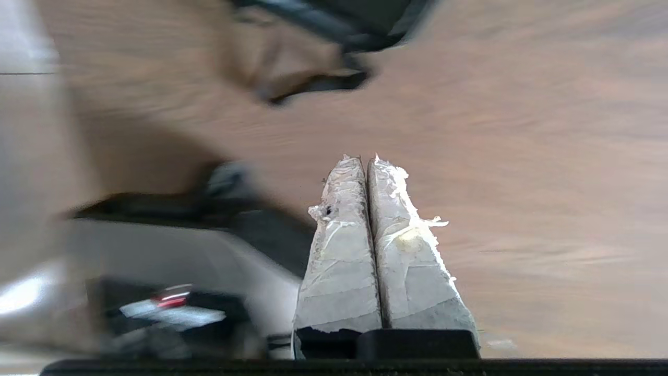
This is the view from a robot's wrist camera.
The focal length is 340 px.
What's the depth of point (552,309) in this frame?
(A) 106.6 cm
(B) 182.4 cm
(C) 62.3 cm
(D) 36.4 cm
(C) 62.3 cm

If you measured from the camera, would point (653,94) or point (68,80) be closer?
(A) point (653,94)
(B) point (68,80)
(A) point (653,94)

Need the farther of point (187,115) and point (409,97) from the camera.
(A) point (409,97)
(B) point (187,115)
(B) point (187,115)

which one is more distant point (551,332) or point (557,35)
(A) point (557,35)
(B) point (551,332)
(B) point (551,332)

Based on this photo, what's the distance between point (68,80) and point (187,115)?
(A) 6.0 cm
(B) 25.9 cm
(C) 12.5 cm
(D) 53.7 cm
(B) 25.9 cm

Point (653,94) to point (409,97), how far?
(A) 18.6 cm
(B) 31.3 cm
(B) 31.3 cm

